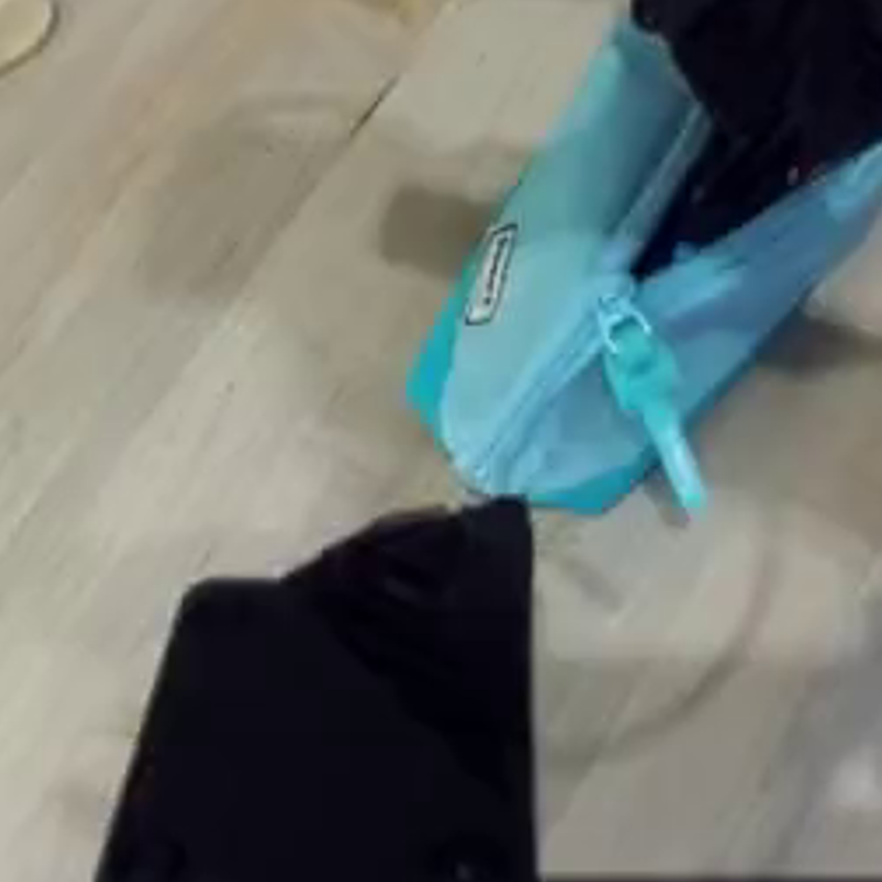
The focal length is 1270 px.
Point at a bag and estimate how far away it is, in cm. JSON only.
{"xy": [582, 355], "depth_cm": 33.6}
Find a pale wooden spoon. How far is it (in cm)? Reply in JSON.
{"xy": [5, 36], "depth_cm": 45.9}
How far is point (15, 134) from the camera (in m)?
0.45
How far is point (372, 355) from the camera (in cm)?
42.8
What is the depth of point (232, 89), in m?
0.46
